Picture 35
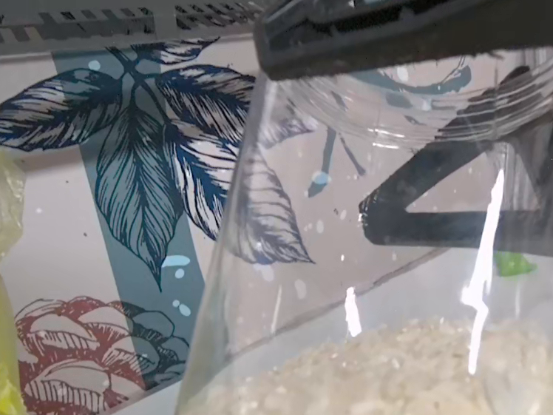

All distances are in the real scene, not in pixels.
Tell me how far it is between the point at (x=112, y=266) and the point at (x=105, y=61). Around 0.195 m, point to point.
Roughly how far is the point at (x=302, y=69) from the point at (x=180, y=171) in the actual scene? I'd say 0.503 m.
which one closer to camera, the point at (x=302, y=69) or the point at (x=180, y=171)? The point at (x=302, y=69), it seems.
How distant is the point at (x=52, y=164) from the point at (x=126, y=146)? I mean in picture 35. Looks like 0.065 m.
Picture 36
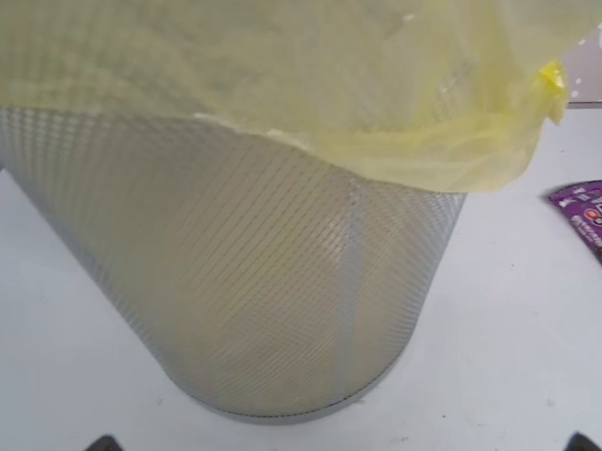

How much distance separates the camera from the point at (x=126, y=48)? Maybe 0.087 m.
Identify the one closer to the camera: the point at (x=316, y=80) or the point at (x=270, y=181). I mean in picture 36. the point at (x=316, y=80)
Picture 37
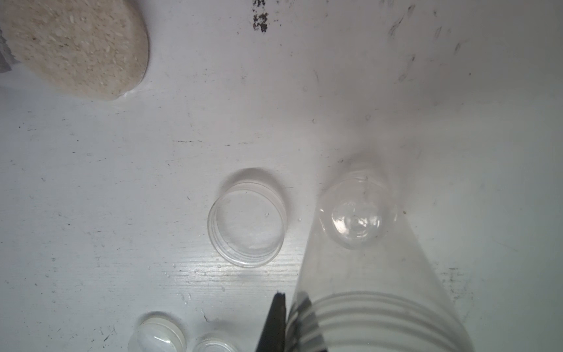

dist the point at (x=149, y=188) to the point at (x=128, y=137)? Approximately 0.045 m.
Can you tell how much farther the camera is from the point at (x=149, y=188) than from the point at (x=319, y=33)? by 0.045 m
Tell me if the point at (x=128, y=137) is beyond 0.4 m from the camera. No
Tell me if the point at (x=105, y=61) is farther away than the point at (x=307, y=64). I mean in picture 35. Yes
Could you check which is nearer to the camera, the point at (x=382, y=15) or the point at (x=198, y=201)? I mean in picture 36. The point at (x=382, y=15) is nearer.
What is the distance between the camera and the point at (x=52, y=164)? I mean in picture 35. About 0.538 m.
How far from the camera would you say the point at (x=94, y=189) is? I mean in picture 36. I'd estimate 0.131 m.
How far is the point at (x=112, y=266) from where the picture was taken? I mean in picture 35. Roughly 0.580 m.
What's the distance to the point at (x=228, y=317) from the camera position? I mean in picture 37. Looks like 0.217 m.
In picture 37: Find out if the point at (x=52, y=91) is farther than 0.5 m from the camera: No
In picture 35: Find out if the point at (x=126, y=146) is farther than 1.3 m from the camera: No
